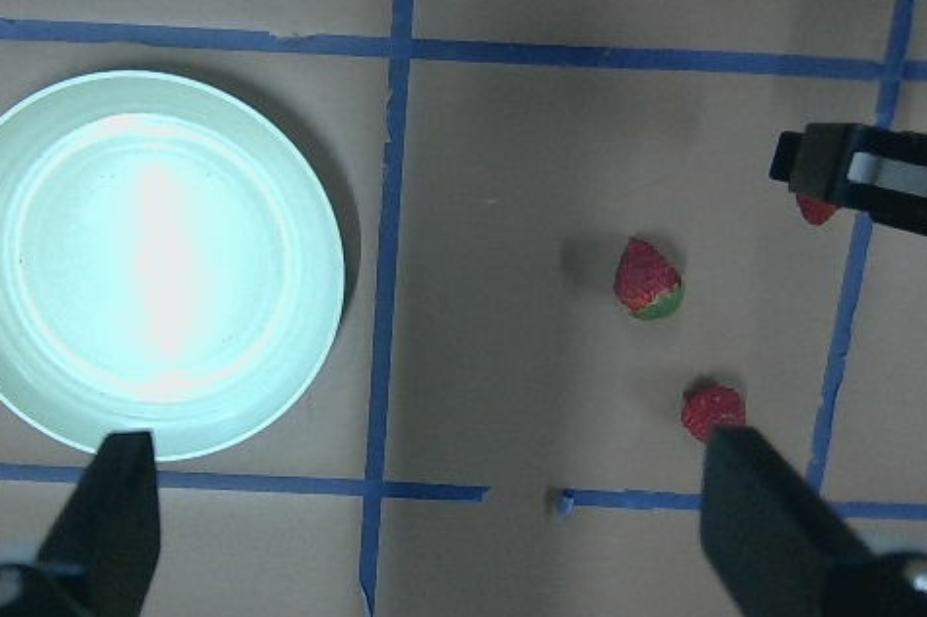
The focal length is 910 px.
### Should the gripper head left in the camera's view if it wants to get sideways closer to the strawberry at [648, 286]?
No.

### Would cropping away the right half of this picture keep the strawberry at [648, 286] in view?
No.

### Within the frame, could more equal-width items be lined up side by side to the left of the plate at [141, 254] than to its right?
No.

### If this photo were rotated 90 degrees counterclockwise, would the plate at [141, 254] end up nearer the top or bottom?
Bottom.

